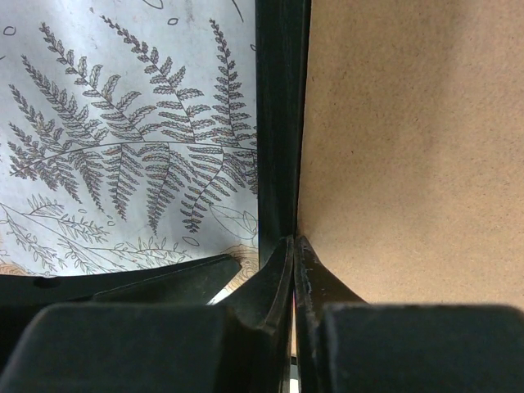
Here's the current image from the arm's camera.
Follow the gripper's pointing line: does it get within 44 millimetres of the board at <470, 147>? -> no
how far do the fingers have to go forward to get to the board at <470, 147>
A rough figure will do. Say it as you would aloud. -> six millimetres
